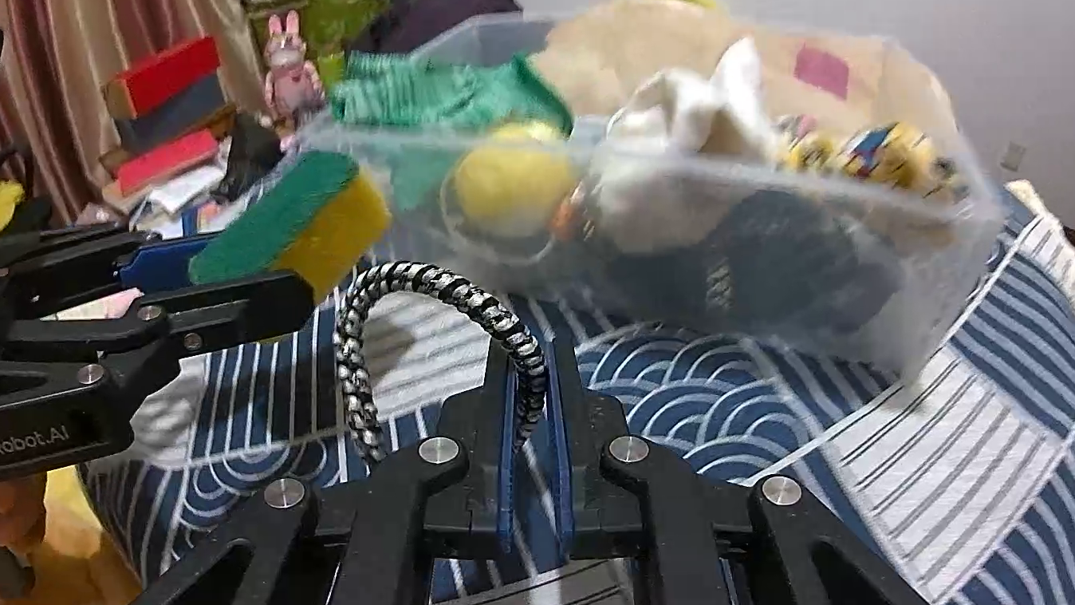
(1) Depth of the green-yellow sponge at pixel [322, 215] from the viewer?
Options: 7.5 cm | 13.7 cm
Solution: 13.7 cm
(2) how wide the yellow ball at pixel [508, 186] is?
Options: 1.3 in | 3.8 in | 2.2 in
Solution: 1.3 in
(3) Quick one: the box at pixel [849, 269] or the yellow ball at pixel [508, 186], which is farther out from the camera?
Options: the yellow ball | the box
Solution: the yellow ball
